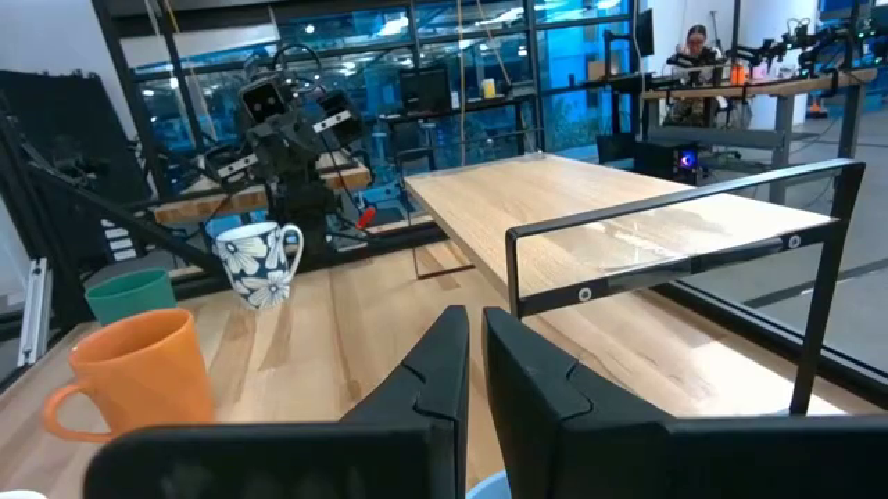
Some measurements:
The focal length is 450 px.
side offset the orange mug located at (136, 361) = Left: 23.9 cm.
tool-frame up/down offset to the orange mug located at (136, 361) = Down: 14.2 cm.
